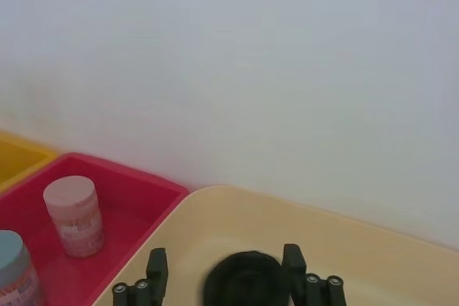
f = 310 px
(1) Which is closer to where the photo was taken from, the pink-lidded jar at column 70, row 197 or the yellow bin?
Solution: pink-lidded jar
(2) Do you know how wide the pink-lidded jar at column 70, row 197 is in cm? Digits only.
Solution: 4.6
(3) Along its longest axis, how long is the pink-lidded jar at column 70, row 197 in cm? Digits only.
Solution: 9.0
